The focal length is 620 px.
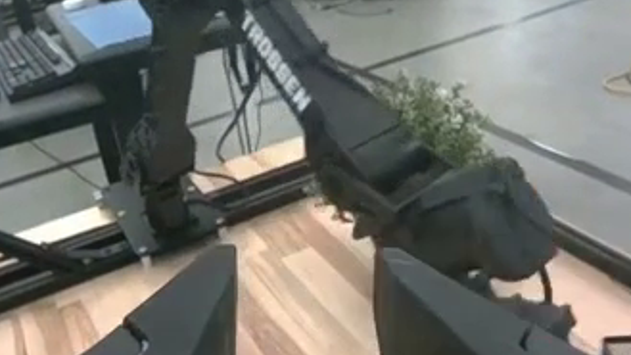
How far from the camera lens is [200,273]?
0.298ft

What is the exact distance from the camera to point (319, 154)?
466mm

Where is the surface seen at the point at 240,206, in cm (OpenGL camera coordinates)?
(-10.7, -4.0, -86.7)

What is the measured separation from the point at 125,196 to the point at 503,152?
2.096 m

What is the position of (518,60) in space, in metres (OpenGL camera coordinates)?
(1.091, 0.638, -3.502)

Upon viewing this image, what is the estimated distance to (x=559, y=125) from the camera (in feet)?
9.259

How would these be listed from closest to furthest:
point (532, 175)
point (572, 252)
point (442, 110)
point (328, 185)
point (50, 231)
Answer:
1. point (328, 185)
2. point (442, 110)
3. point (572, 252)
4. point (50, 231)
5. point (532, 175)

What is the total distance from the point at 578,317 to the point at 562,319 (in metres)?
0.248

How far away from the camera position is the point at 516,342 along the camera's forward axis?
0.074 meters

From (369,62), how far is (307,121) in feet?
10.683

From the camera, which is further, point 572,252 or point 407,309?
point 572,252

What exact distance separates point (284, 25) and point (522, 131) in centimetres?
248.1

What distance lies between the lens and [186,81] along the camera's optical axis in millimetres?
650

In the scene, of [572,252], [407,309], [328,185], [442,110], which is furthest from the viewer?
[572,252]

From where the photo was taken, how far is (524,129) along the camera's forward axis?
2815 millimetres

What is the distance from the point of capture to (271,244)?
0.801 metres

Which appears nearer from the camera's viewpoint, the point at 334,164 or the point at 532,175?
the point at 334,164

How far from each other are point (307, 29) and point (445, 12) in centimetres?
400.2

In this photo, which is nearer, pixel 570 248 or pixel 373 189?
pixel 373 189

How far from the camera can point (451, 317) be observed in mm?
80

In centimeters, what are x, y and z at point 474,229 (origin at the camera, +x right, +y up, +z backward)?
(9.5, -3.1, -39.3)

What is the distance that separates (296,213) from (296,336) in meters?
0.235

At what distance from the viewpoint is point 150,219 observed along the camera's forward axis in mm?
807
